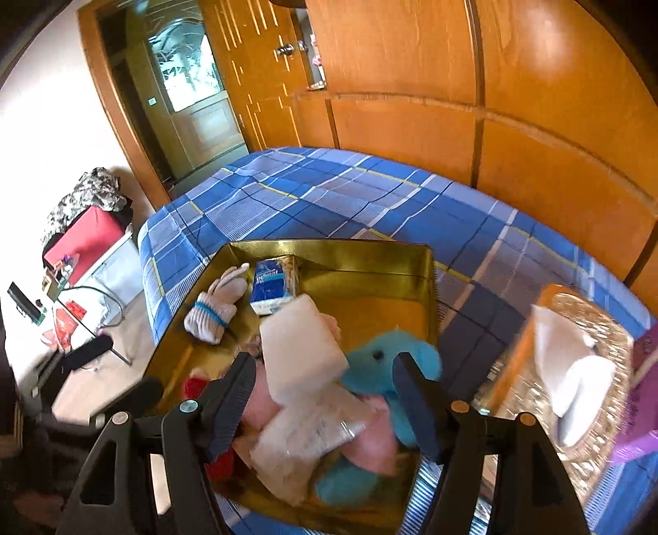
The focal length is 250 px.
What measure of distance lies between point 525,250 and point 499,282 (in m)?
0.092

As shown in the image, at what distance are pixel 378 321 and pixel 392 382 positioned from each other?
111 mm

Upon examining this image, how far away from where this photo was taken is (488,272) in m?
0.270

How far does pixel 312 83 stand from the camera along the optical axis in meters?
0.958

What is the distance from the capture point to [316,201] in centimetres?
44.9

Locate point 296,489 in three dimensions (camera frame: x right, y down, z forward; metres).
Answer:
(-0.021, 0.164, 0.155)

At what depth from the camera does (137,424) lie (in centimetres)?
6.2

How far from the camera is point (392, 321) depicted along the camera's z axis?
0.870 feet

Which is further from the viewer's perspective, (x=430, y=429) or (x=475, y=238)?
(x=475, y=238)

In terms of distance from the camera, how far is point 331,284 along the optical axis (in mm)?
314

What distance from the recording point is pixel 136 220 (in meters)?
1.335

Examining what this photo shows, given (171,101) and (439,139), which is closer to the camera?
(439,139)

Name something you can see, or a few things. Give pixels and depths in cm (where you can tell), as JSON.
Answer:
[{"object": "tissue box", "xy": [576, 350]}, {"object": "gold tray", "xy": [329, 249], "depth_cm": 30.4}, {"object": "white wall", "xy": [49, 124]}]

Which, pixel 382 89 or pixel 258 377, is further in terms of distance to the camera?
pixel 382 89

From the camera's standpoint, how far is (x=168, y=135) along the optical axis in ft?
7.632

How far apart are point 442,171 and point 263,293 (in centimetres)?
42.6

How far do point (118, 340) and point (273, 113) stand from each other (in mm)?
1612

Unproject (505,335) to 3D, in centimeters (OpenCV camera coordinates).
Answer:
(19.6, 5.2, 21.6)
